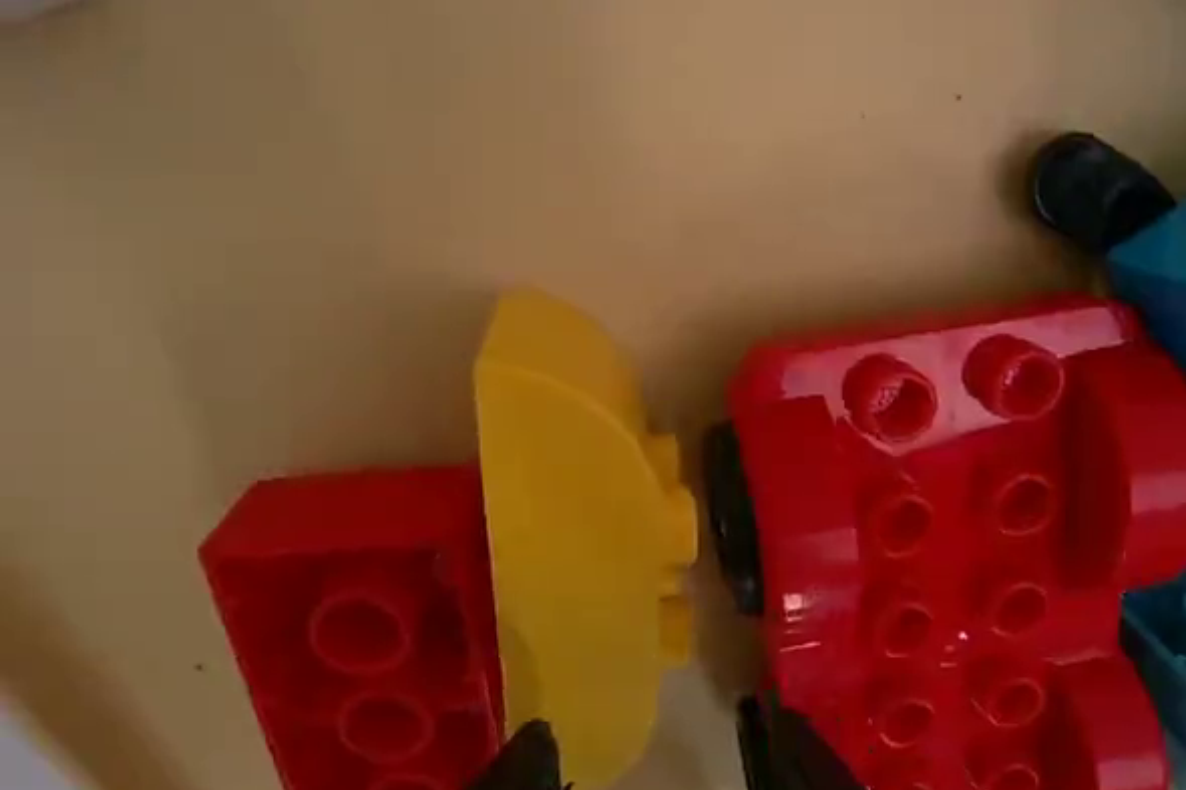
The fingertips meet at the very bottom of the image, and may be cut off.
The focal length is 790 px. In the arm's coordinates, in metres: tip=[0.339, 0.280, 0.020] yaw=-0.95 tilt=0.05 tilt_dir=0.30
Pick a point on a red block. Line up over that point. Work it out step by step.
Red block: pixel (370, 684)
Where the gripper would land: (663, 713)
Offset right in the picture ≈ -0.038 m
Offset up in the picture ≈ 0.004 m
Picture right, in the arm's axes = (cos(yaw), sin(yaw)) = (cos(-0.95), sin(-0.95)) = (0.582, -0.813)
Picture up, in the arm's axes = (-sin(yaw), cos(yaw)) = (0.813, 0.582)
Move = offset right × picture right + offset up × picture up = -0.038 × (0.582, -0.813) + 0.004 × (0.813, 0.582) = (-0.019, 0.033) m
Target = tip + move = (0.339, 0.280) + (-0.019, 0.033) = (0.320, 0.313) m
Distance to move = √((-0.019)² + 0.033²) = 0.038 m
Already lined up (within 0.02 m)? 0.038 ≥ 0.02, so no
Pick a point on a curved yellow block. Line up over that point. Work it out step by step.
Curved yellow block: pixel (575, 545)
Where the gripper would land: (663, 713)
Offset right in the picture ≈ -0.011 m
Offset up in the picture ≈ 0.025 m
Picture right, in the arm's axes = (cos(yaw), sin(yaw)) = (cos(-0.95), sin(-0.95)) = (0.582, -0.813)
Picture up, in the arm's axes = (-sin(yaw), cos(yaw)) = (0.813, 0.582)
Move = offset right × picture right + offset up × picture up = -0.011 × (0.582, -0.813) + 0.025 × (0.813, 0.582) = (0.014, 0.023) m
Target = tip + move = (0.339, 0.280) + (0.014, 0.023) = (0.353, 0.303) m
Distance to move = √(0.014² + 0.023²) = 0.027 m
Already lined up (within 0.02 m)? 0.027 ≥ 0.02, so no
